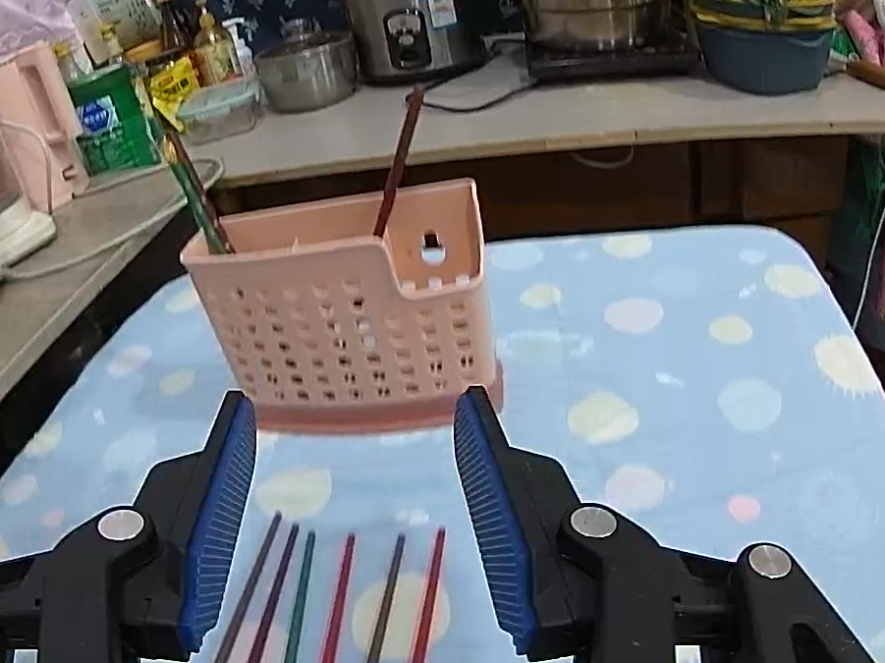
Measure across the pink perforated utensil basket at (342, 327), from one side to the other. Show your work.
Real span ≈ 15.9 cm
Opposite edges: (325, 201), (360, 431)
Span in pixels = √((360 - 325)² + (431 - 201)²) = 233 px
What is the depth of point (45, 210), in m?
0.803
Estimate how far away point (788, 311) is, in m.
0.384
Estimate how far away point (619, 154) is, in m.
0.788
